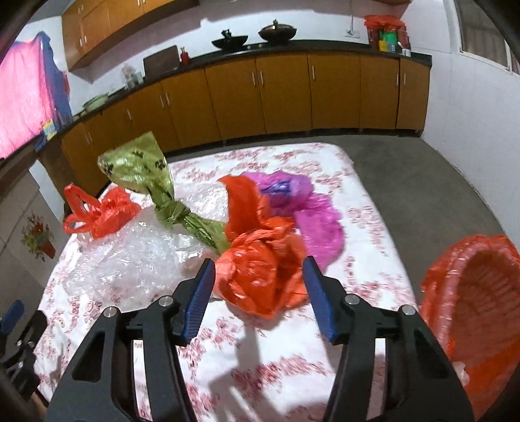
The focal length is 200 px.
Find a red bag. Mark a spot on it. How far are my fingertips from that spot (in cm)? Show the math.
Where the fingertips would meet: at (261, 266), depth ≈ 12.9 cm
Red bag: at (259, 273), depth ≈ 13.9 cm
Forward = object depth − fingertip depth = 13.9 − 12.9 = 1.0 cm
Right of the fingertips ≈ -0.2 cm
Down from the fingertips ≈ 0.8 cm
Distance = √(forward² + right² + down²) = √(1.0² + (-0.2)² + 0.8²) = 1.3 cm
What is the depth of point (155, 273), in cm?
15.1
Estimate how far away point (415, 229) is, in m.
0.738
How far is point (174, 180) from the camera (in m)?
0.343
